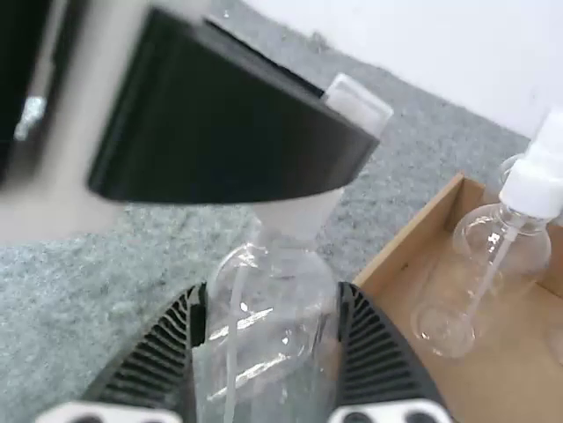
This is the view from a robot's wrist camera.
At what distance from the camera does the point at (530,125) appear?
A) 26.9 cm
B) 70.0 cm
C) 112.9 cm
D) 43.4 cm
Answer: D
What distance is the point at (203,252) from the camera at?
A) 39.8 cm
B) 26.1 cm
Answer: B
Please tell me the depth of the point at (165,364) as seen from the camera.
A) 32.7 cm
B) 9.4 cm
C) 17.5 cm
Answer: B
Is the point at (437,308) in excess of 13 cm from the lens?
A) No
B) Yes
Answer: B
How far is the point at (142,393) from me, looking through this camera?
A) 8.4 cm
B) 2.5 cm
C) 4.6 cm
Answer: A
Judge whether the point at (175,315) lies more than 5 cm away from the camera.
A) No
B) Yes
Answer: B
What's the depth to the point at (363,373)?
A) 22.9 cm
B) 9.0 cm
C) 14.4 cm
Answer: B
